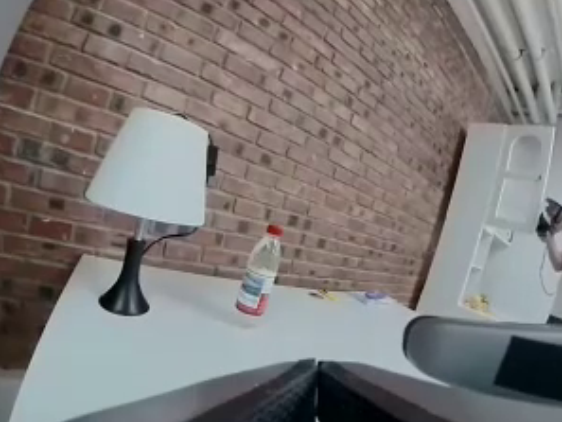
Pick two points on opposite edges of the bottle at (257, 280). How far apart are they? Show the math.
Real size: about 19.5 cm
Opposite edges: (248, 314), (274, 226)
Size in the image = sqrt((274 - 248)^2 + (314 - 226)^2) = 92 px
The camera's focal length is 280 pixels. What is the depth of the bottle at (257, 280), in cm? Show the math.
Depth = focal length * real size / size in the image = 280 * 19.5 / 92 = 59.3 cm
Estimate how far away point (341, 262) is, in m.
1.305
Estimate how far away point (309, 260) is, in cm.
117.2
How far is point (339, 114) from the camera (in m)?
1.110
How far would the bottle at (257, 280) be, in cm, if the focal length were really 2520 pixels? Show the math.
Depth = focal length * real size / size in the image = 2520 * 19.5 / 92 = 534.1 cm
